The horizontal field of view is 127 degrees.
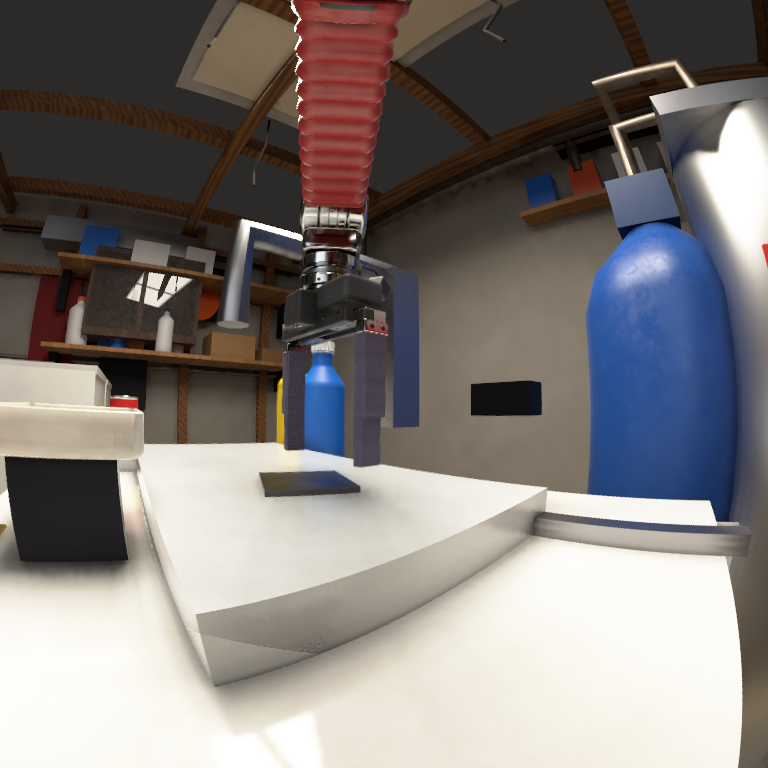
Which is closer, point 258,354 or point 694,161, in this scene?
point 694,161

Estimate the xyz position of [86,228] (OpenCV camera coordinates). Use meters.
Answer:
(-2.237, -1.169, 1.736)

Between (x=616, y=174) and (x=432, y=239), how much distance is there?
134.9 centimetres

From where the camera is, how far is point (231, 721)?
7.4cm

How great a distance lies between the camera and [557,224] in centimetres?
163.4

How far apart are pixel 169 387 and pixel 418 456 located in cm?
210.6

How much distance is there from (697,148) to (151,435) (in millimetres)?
3407

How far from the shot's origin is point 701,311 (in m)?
0.454

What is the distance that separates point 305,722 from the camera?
0.266ft

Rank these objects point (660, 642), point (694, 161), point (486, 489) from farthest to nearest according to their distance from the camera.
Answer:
point (694, 161), point (486, 489), point (660, 642)

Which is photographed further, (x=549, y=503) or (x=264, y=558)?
(x=549, y=503)

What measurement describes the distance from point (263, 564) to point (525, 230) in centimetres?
211.4

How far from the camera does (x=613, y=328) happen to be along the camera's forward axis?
62.1cm

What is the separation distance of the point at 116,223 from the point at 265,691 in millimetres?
3431

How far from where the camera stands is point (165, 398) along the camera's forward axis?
2510 mm

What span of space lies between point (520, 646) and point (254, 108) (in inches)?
82.03

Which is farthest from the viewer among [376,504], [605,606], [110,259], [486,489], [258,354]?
[258,354]

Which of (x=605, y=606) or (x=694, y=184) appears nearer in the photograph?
(x=605, y=606)

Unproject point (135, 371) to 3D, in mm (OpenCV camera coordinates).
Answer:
(-1978, -99, 2269)

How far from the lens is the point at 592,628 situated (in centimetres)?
12.6

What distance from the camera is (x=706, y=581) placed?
0.421 ft

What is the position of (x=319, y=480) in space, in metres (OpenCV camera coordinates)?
(-0.064, 0.096, 0.331)

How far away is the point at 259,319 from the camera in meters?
3.146
